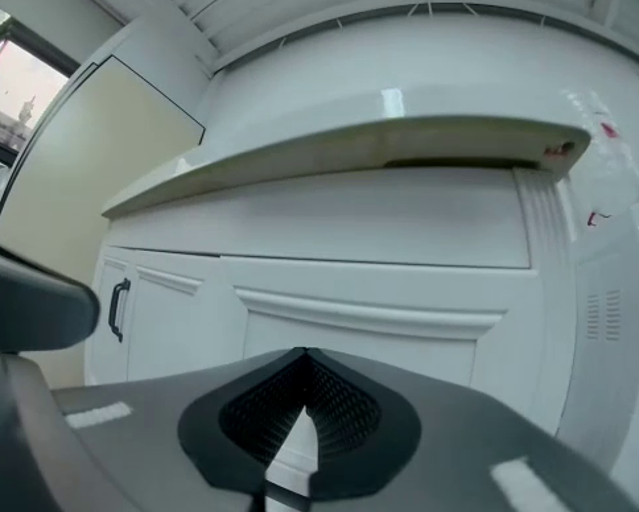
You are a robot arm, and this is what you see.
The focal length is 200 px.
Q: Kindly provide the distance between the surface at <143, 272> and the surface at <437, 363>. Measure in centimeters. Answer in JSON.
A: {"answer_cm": 44.6}
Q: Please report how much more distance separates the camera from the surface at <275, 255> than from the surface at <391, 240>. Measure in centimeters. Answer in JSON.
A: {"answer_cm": 3.6}
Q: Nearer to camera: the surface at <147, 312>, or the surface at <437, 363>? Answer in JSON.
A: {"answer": "surface at <437, 363>"}
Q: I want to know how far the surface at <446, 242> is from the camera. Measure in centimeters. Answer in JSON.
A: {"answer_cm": 15.2}
